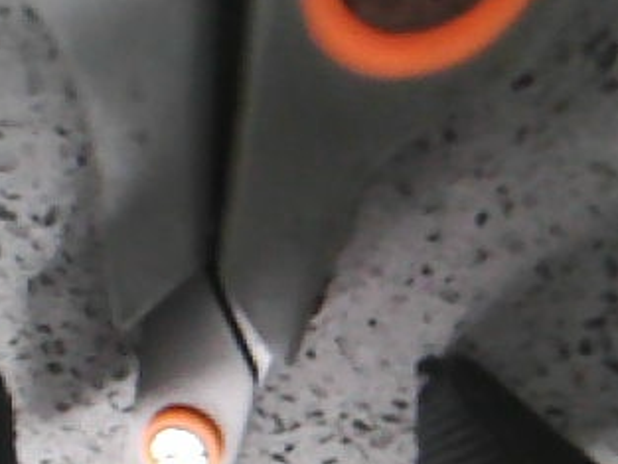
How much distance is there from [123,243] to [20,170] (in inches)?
0.63

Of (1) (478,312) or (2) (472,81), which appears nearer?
(2) (472,81)

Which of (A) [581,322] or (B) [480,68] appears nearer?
(B) [480,68]

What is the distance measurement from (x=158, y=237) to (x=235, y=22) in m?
0.03

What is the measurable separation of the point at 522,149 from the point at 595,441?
3.8 cm

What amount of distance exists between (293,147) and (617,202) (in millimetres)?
36

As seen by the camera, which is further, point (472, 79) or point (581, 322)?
point (581, 322)

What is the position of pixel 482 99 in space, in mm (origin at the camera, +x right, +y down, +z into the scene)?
(18, -14, 103)

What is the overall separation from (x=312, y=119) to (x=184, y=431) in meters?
0.04

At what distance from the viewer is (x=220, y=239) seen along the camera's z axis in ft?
0.34

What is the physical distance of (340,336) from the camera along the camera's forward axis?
0.12 meters

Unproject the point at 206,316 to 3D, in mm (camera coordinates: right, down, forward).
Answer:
(-11, 9, 108)

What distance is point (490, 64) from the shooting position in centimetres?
9.2

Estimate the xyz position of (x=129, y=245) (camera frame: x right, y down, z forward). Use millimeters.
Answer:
(-20, 2, 104)

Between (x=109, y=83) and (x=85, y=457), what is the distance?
0.178 ft

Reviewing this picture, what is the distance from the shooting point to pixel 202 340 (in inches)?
4.30

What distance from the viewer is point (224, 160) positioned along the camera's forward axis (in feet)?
0.33

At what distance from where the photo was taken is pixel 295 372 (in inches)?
4.72

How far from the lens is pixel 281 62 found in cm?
9.3

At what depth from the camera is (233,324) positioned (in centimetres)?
10.7

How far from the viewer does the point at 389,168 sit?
10.7cm
